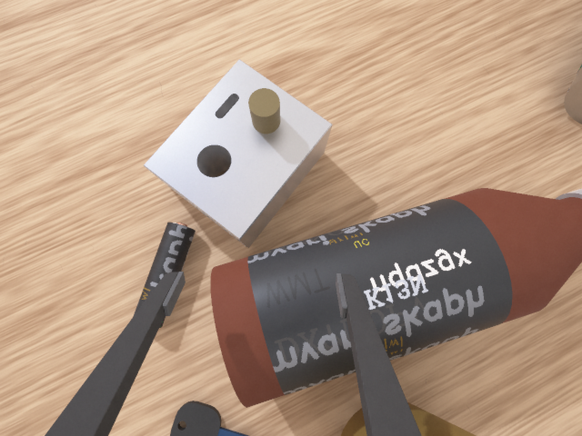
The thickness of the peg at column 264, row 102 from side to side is 13 mm.
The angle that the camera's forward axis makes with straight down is 11 deg.
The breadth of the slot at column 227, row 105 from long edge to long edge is 5 mm.
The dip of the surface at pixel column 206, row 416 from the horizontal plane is 0 deg.
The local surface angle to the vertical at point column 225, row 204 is 90 deg.
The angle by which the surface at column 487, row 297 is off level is 25 deg.
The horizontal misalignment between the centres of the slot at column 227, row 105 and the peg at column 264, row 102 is 20 mm.
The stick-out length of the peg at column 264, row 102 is 16 mm.
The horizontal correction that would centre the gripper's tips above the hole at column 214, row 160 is 57 mm.
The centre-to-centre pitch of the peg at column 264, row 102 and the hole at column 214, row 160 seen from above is 30 mm.
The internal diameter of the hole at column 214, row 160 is 15 mm.
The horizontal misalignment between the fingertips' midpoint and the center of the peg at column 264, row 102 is 71 mm.
